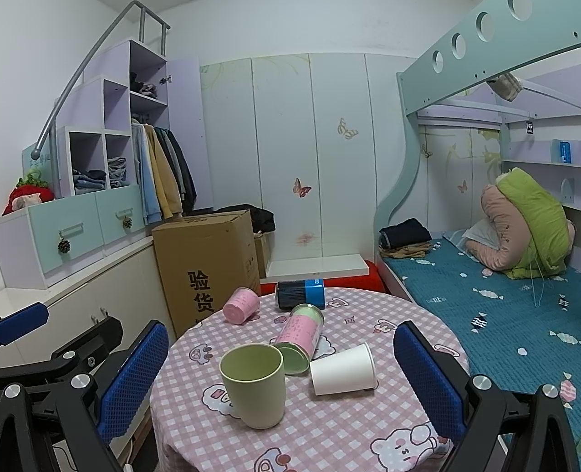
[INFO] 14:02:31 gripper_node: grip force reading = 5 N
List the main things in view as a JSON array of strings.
["cardboard box", "table with a checked cloth", "cans or cylinders", "hanging clothes", "shelves", "cabinets", "metal rail", "pillows", "teal bedding", "gripper jaws"]
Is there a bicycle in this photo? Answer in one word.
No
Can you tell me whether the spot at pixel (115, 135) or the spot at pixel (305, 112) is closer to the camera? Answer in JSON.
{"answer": "spot at pixel (115, 135)"}
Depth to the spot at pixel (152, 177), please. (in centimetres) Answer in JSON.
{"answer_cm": 134}
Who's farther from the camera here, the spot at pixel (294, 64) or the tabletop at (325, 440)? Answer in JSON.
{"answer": "spot at pixel (294, 64)"}
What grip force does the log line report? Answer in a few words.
5 N
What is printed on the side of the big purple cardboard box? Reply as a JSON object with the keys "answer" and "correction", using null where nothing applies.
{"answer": "Chinese characters", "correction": "The big cardboard box is brown, not purple."}
